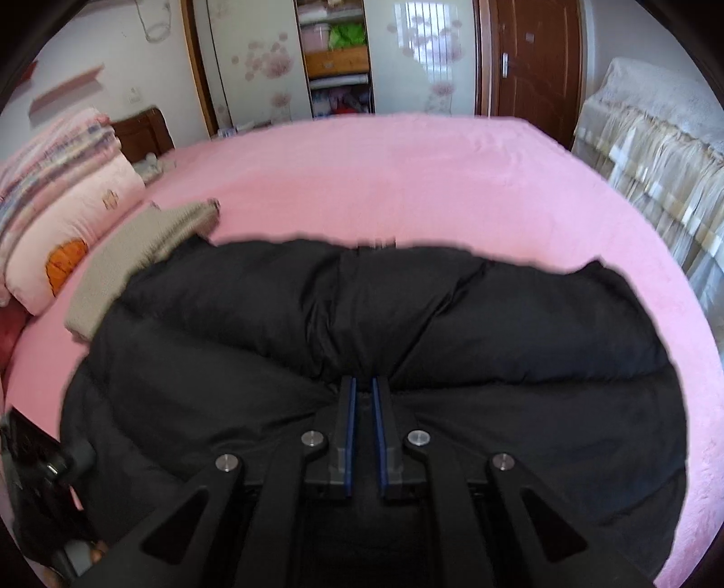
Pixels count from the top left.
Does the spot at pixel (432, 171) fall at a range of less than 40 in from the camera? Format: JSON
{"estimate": true}
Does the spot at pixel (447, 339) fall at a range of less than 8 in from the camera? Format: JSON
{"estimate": true}
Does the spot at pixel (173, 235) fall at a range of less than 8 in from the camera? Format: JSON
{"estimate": false}
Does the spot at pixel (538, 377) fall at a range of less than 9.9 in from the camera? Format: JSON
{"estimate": true}
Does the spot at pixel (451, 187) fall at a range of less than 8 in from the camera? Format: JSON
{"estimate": false}
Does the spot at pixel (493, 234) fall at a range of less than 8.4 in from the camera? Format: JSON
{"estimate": false}
